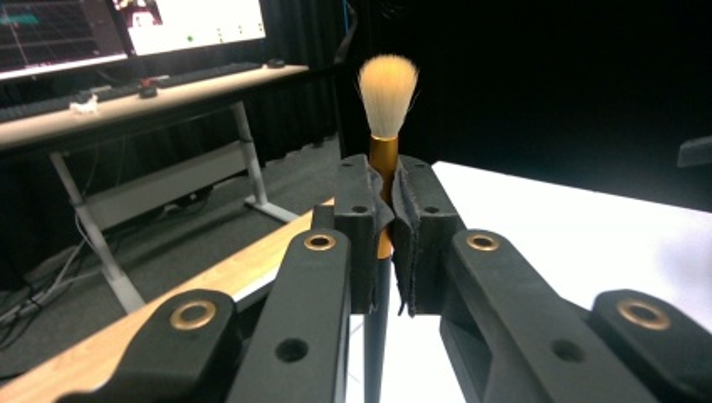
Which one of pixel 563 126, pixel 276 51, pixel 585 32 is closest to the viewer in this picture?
pixel 585 32

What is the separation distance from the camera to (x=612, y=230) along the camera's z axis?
17.45 inches

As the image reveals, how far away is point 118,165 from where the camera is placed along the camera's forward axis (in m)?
1.629

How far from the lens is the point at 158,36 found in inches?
56.05

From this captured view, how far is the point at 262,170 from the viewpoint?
8.148ft

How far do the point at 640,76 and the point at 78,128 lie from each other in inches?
51.27

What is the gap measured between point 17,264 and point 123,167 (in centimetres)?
61.6

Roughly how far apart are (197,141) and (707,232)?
190.4 cm

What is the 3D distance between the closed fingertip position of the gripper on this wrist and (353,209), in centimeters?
2.4

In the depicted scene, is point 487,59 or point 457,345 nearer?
point 457,345

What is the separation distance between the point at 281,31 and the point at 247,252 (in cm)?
206.3

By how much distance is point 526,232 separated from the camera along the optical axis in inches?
18.01

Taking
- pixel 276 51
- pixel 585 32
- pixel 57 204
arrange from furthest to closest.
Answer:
pixel 276 51 > pixel 57 204 > pixel 585 32

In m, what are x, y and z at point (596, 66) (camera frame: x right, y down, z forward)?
(0.568, -0.320, 0.852)

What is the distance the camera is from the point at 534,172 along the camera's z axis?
1068mm

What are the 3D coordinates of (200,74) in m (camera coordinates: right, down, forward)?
(-0.611, -0.501, 1.430)

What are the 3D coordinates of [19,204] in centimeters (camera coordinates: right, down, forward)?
(-143.9, 1.0, 154.7)

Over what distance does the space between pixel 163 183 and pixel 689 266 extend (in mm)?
1735

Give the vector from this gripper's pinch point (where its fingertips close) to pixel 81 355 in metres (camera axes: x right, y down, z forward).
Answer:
(-0.289, 0.164, 0.267)

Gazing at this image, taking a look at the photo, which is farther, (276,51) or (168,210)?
(276,51)

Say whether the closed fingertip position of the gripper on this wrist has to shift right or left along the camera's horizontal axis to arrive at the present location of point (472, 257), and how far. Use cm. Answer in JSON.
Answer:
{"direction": "right", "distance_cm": 1.8}

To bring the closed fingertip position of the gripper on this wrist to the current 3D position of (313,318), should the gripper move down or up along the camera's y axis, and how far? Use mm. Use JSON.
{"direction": "down", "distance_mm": 23}

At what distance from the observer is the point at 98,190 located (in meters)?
1.596

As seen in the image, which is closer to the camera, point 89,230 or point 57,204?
point 89,230

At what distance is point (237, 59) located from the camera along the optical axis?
2030 millimetres

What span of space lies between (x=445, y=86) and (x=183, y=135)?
1.275 m

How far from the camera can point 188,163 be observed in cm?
167.9
